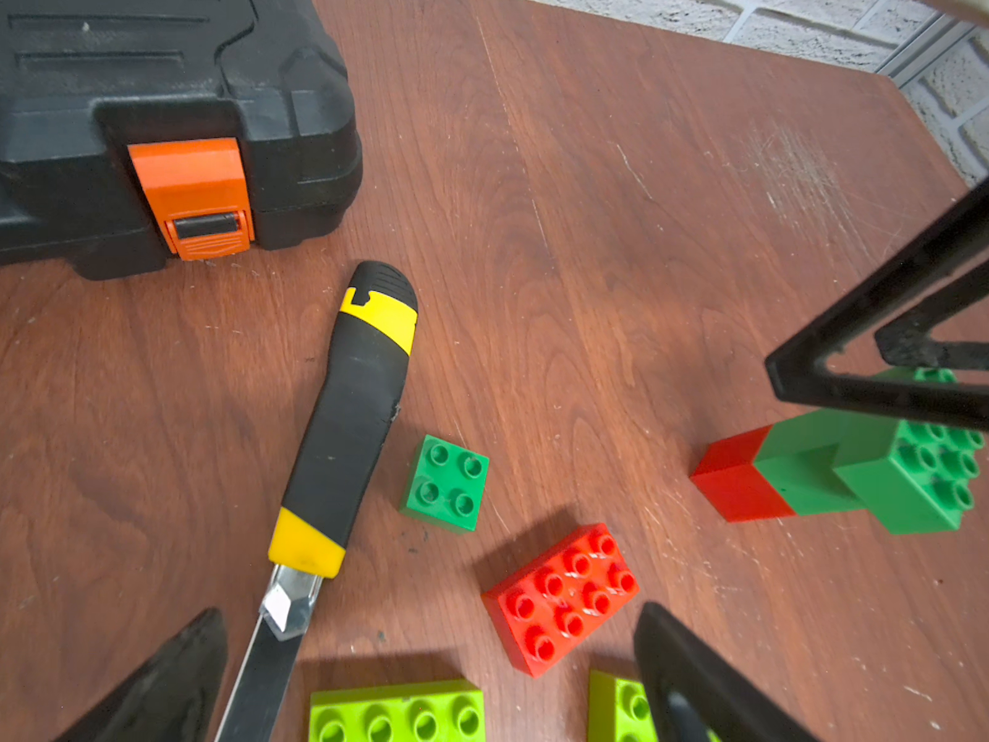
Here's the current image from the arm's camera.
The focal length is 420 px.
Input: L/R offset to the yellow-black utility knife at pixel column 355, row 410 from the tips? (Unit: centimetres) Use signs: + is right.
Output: -3.6
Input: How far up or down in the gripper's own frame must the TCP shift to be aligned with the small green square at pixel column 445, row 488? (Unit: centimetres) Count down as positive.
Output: 3.2
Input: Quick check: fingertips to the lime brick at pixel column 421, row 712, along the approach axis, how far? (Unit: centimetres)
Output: 2.0
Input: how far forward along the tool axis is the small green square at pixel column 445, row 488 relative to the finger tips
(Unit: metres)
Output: 0.080
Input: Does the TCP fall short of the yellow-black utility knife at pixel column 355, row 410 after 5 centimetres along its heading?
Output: yes
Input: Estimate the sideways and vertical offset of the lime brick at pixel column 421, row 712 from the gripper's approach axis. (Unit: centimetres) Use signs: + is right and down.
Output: (-0.5, 7.6)
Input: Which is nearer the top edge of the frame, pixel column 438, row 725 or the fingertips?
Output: the fingertips
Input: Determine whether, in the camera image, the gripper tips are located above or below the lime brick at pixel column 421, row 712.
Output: above
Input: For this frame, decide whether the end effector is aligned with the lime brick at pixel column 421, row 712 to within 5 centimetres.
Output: no
